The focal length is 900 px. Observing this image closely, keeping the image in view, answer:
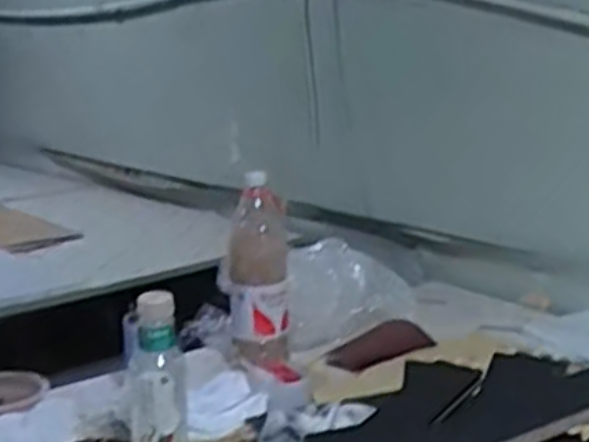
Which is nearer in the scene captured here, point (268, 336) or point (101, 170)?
point (268, 336)

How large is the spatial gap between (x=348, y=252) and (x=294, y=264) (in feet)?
0.459

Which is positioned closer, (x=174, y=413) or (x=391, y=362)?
(x=174, y=413)

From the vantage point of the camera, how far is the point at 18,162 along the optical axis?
8.765ft

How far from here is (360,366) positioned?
1.359m

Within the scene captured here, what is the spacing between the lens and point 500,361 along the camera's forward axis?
38.63 inches

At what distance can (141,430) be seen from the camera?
101.4 centimetres

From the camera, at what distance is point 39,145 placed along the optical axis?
2.631m

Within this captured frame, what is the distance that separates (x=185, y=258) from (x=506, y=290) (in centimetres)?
69.0

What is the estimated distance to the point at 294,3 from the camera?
2.135 m

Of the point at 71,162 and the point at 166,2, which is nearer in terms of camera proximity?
the point at 166,2

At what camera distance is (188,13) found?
6.803 ft

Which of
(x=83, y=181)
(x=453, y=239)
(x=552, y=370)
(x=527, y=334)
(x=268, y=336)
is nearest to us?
(x=552, y=370)

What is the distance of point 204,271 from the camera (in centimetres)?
180.1

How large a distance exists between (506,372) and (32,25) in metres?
1.574

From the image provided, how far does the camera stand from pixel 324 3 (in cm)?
202.6

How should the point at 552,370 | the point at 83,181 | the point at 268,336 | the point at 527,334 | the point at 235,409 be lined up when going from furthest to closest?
the point at 83,181, the point at 527,334, the point at 268,336, the point at 235,409, the point at 552,370

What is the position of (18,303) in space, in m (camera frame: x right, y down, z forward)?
(-0.517, 0.154, 1.687)

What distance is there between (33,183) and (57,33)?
1.820 feet

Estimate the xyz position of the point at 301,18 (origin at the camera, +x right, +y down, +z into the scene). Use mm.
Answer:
(17, -487, 2180)

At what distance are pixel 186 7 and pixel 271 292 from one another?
1002mm

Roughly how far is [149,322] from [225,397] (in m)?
0.188

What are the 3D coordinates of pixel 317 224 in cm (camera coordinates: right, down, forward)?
(4.9, 0.7, 187.9)
